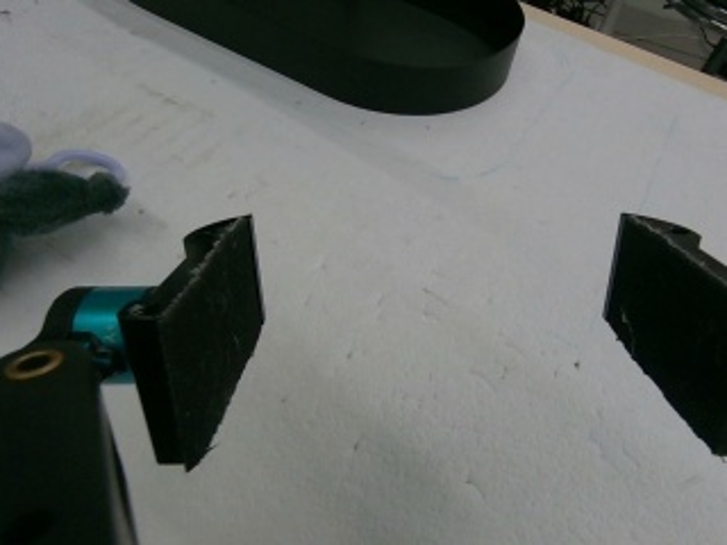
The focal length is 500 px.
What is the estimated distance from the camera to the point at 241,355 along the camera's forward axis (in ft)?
0.330

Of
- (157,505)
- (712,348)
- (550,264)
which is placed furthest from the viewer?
(550,264)

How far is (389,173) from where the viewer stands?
24.2cm

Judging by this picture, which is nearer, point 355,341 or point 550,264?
point 355,341

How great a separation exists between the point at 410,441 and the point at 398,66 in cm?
18.5

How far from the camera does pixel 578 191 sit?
0.244 metres

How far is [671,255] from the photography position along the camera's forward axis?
0.087 meters

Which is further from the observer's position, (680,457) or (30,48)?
(30,48)

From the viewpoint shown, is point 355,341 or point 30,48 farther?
point 30,48

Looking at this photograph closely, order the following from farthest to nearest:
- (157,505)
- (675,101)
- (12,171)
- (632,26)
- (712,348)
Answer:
(632,26) > (675,101) > (12,171) > (157,505) > (712,348)

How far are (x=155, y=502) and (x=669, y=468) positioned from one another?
6.44 inches

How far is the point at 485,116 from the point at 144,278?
197 millimetres

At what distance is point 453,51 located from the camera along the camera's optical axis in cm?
32.0

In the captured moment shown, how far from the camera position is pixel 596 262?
0.706 ft

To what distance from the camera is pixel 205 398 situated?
0.084 metres

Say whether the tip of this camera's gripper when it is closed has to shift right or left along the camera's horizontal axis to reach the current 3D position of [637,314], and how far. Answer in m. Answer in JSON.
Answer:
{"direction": "right", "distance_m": 0.040}

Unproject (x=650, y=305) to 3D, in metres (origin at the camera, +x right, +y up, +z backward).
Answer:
(0.056, -0.006, -0.093)

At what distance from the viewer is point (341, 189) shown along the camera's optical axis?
232 mm

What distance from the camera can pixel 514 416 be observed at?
168 millimetres

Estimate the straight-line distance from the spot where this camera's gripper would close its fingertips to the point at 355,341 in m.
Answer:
0.076

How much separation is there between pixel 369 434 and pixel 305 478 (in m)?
0.024

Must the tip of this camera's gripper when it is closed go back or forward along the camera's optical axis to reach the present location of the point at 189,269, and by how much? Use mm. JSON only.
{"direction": "back", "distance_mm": 26}

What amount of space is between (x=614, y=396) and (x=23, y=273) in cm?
22.4

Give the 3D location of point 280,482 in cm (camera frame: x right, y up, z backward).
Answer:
(-2.5, -6.4, -15.1)

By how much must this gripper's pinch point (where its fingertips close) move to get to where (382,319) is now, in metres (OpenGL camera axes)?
(-0.008, -0.011, -0.078)

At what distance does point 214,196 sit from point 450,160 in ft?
0.383

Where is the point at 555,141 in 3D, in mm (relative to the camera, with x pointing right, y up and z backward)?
(107, 73, -269)
